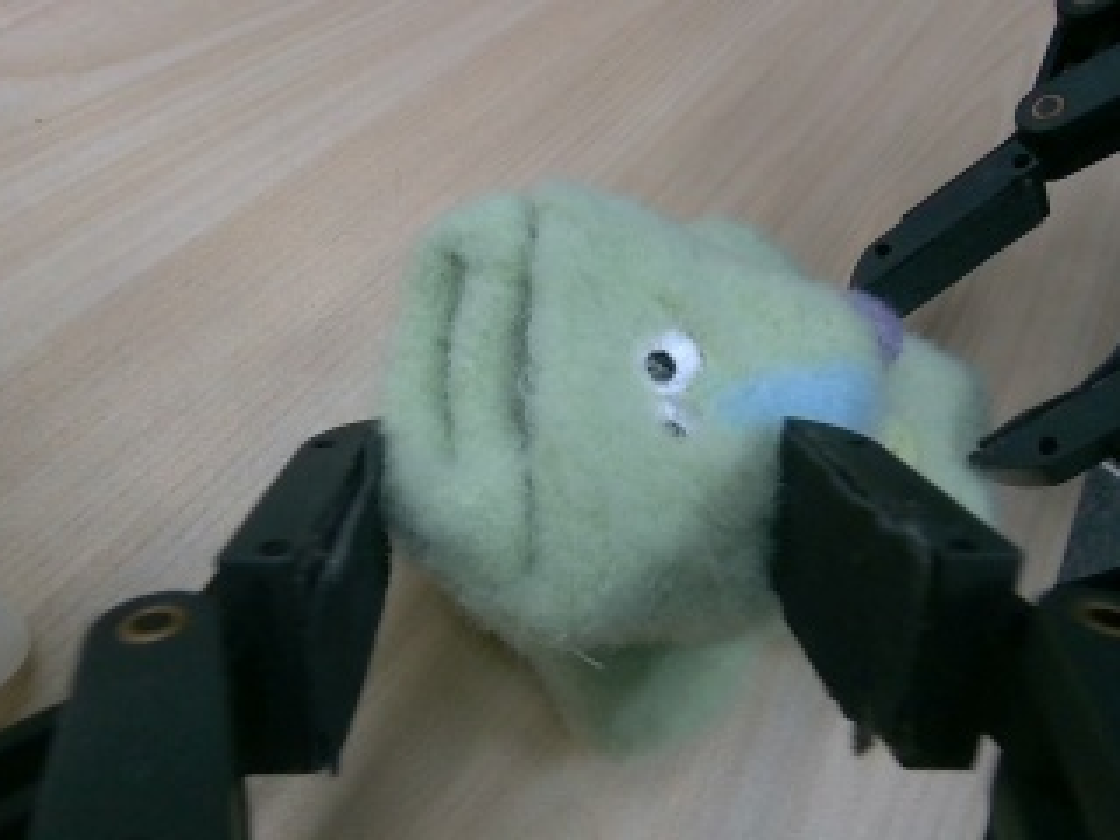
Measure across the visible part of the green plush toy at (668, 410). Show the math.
Actual size ≈ 6.2 cm
Edge pixels: (463, 608), (806, 278)
Size in pixels = sqrt((806 - 463)^2 + (608 - 278)^2) = 476 px
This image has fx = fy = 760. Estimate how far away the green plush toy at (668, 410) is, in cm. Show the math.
Depth = focal length * actual size / size in pixels = 760 * 6.2 / 476 = 9.9 cm
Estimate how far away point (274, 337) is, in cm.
15.2
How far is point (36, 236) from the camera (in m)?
0.151
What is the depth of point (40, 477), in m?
0.129
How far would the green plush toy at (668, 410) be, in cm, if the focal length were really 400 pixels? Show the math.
Depth = focal length * actual size / size in pixels = 400 * 6.2 / 476 = 5.2 cm
